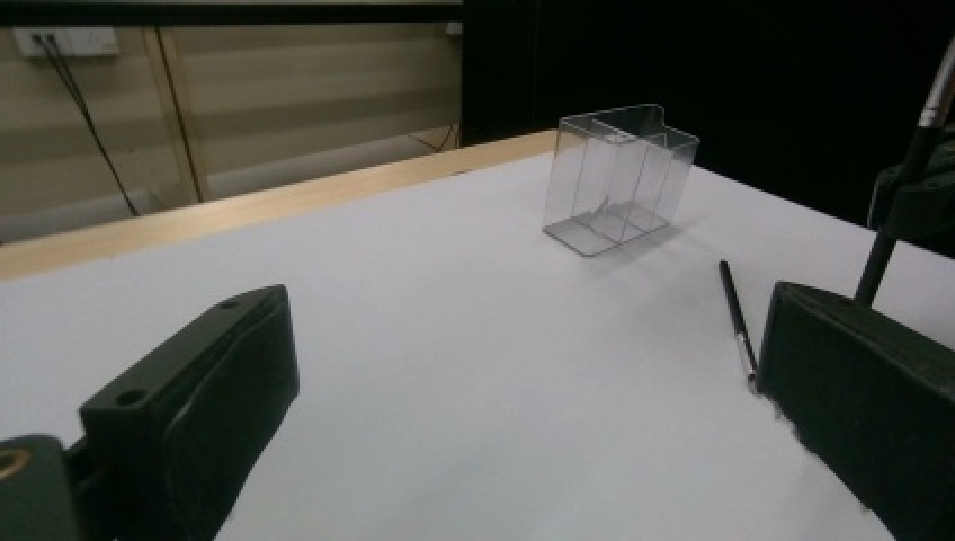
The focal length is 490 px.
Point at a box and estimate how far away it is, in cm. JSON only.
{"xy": [618, 179], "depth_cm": 37.3}
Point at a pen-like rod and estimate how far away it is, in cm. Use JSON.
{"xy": [737, 318], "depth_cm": 34.8}
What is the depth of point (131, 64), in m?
1.15
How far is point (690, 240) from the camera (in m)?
0.45
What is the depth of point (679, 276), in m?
0.40
